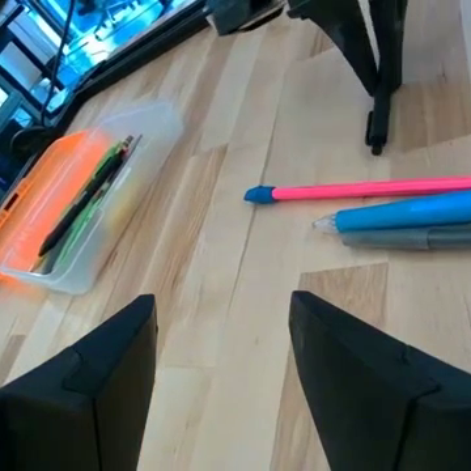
<question>Should a rope on the grey pen @ [428, 237] be pulled rightwards to centre it in the frame?</question>
<answer>no</answer>
<question>After exchanging the two side halves of this picture, would the left half contain the pink pen @ [416, 187]?</question>
<answer>yes</answer>
<question>After exchanging the two side halves of this picture, would the right half contain the pink pen @ [416, 187]?</question>
<answer>no</answer>
